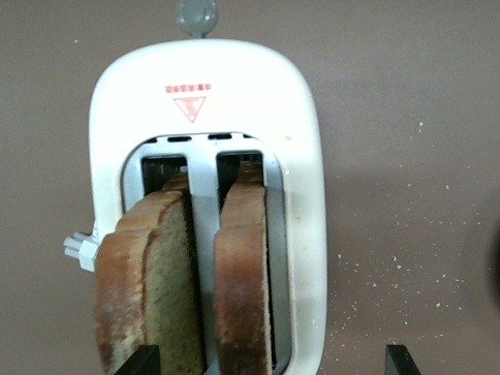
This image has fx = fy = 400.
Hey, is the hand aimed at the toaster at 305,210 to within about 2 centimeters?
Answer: no
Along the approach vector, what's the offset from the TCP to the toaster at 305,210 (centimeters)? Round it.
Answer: about 6 centimeters
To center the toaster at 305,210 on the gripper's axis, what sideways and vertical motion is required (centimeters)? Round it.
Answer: right 1 centimeter / up 5 centimeters
